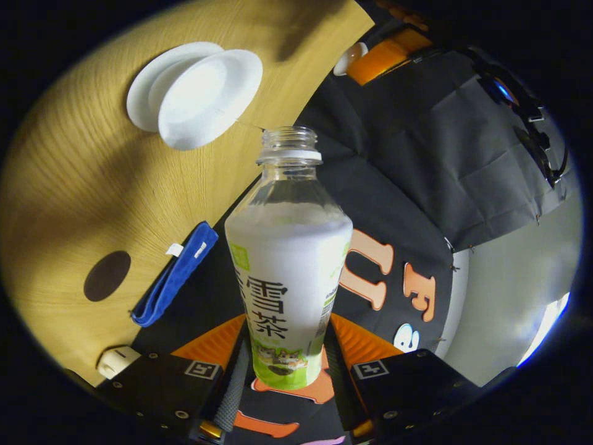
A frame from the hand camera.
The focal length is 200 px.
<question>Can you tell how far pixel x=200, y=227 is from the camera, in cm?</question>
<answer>35.0</answer>
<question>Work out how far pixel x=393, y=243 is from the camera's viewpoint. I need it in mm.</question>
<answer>697</answer>
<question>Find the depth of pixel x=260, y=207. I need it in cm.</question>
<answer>7.7</answer>
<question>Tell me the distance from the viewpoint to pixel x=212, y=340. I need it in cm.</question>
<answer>8.8</answer>
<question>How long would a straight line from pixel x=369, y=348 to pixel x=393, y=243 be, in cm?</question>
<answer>70.0</answer>
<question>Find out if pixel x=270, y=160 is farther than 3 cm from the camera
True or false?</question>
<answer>True.</answer>
